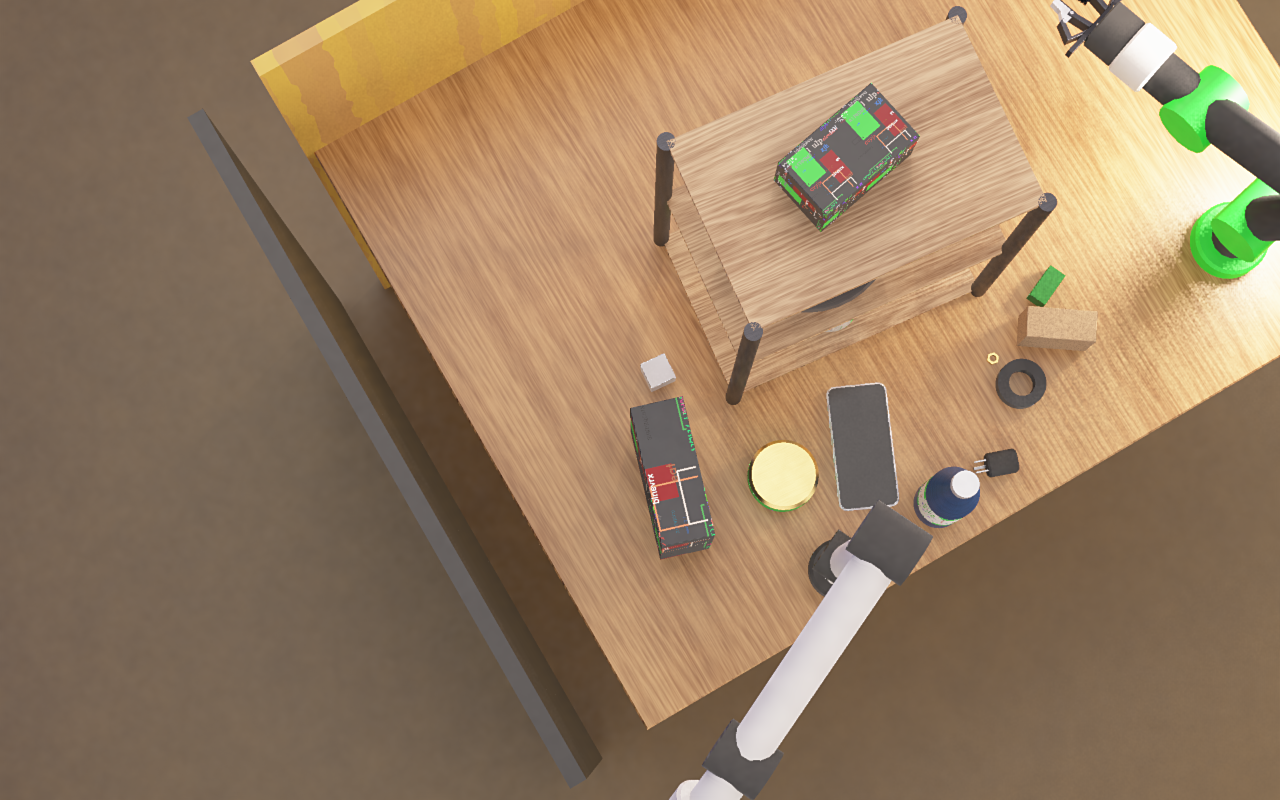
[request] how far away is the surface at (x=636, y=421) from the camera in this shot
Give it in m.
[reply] Close to 2.50 m.
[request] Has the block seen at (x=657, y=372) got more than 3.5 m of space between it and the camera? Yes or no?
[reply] No.
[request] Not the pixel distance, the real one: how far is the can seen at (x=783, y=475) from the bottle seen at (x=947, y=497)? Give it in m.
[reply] Estimated: 0.23 m.
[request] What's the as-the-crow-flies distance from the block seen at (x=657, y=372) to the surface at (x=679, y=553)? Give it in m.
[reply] Approximately 0.22 m.
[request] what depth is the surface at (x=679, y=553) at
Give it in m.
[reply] Looks like 2.65 m.
